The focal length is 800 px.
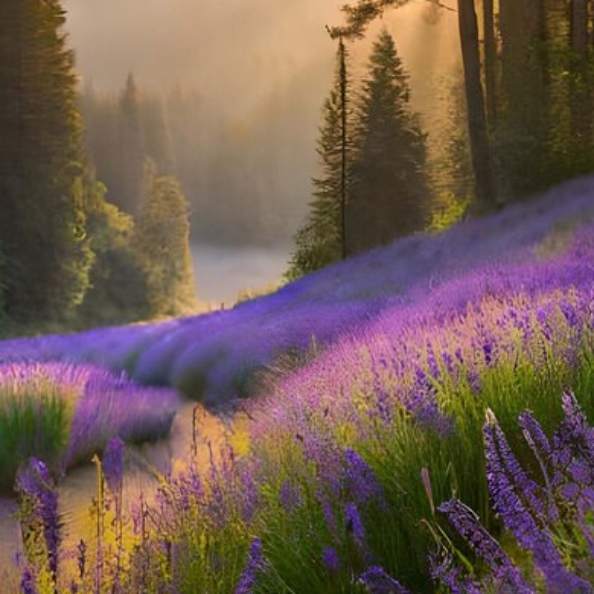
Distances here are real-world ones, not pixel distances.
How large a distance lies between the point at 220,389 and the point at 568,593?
7766mm

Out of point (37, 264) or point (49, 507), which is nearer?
point (49, 507)

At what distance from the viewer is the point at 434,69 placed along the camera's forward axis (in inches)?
2842

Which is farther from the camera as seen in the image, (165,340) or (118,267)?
(118,267)

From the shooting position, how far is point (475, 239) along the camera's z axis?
14.0 meters

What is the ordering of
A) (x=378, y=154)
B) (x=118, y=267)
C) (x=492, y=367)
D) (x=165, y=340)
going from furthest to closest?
(x=118, y=267) → (x=378, y=154) → (x=165, y=340) → (x=492, y=367)

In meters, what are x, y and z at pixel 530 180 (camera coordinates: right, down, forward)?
(5.84, -2.92, 20.02)

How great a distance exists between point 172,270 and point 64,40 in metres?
27.5

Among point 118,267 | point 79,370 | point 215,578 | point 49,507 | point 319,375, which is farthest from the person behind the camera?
point 118,267

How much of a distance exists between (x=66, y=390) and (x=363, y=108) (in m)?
27.1

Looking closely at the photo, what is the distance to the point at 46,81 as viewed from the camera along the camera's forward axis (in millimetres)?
37008

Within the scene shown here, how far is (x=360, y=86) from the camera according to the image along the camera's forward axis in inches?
1345

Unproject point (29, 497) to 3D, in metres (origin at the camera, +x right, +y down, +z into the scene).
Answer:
(-0.74, 0.55, 2.21)

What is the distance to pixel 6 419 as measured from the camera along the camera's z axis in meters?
6.67

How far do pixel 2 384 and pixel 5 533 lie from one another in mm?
2631

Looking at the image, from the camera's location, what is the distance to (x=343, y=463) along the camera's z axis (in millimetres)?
2909

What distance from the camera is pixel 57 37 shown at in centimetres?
3857

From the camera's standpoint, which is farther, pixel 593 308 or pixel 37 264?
pixel 37 264

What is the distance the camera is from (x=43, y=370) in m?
8.11

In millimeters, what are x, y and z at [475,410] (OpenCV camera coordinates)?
(681, 431, 3078)

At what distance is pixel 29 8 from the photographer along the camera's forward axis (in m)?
37.0

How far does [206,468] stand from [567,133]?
17.0 meters

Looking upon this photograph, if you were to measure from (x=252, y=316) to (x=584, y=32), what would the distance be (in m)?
20.5
